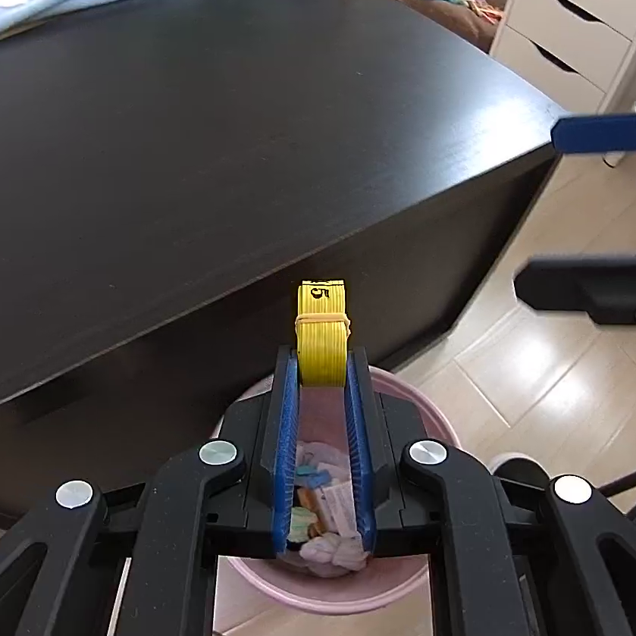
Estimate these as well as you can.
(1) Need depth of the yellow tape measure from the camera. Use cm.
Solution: 11.6
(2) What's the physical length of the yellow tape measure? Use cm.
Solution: 2.8
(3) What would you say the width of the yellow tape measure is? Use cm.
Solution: 1.3
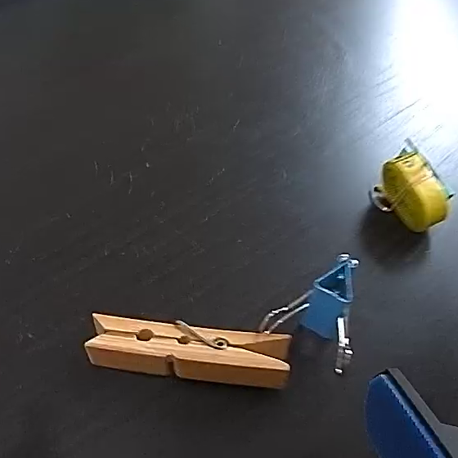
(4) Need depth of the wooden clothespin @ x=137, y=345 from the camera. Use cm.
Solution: 14.5
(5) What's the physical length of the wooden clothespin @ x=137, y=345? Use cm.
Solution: 5.8
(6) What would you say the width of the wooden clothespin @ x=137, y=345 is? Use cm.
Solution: 1.5
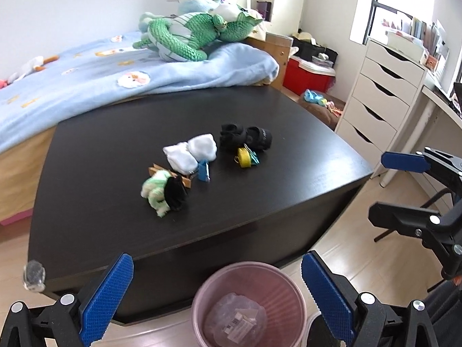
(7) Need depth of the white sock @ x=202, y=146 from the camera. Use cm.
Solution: 26.8
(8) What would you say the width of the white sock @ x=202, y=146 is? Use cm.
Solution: 3.6
